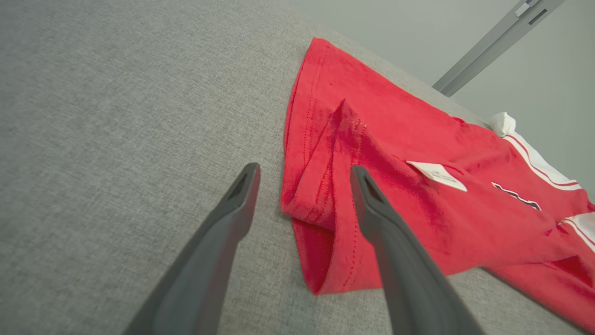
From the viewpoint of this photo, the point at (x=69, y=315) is 7.9 centimeters away.
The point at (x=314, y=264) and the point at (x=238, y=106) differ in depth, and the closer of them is the point at (x=314, y=264).
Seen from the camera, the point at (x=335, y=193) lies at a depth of 12.8 centimeters.
